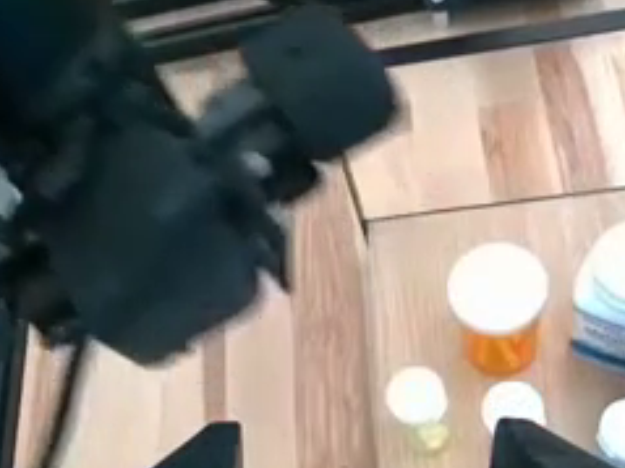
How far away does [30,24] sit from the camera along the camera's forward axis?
8.41 inches

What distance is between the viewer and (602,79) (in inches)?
22.84

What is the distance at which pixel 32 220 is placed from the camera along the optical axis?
243mm

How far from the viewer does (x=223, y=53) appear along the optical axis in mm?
669

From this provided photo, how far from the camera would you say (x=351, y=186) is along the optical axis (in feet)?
1.884

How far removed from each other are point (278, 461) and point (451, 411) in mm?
113

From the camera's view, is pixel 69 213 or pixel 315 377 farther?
pixel 315 377

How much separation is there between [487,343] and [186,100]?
336mm

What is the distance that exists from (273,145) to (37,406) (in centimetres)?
34.1

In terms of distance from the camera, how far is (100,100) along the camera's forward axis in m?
0.236

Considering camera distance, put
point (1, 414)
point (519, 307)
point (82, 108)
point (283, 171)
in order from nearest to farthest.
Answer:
point (82, 108) < point (283, 171) < point (519, 307) < point (1, 414)

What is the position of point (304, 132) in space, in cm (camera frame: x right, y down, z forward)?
(-0.3, -3.3, 28.1)

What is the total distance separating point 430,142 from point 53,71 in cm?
39.0

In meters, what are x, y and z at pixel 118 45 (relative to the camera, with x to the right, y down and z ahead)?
(-0.054, -0.052, 0.240)

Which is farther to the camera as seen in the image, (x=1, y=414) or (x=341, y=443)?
(x=1, y=414)

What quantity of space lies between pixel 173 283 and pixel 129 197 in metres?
0.026

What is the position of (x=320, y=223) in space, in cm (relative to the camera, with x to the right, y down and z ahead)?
(0.5, -0.6, 57.0)

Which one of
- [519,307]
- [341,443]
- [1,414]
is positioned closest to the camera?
[519,307]

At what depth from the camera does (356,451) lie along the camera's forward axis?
48.3 centimetres

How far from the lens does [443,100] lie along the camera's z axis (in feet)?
1.970

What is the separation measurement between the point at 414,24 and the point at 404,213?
162mm

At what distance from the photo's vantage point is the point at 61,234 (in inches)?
9.38

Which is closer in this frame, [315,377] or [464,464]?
[464,464]
